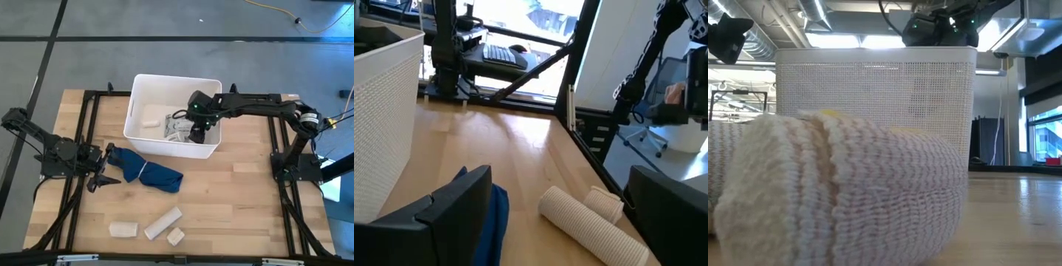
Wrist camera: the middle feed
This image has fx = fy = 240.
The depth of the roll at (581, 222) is 13.0 in.
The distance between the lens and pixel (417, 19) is 39.1 in.
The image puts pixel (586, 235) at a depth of 12.7 in.
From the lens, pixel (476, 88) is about 29.4 in away.
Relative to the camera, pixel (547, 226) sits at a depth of 14.1 in.
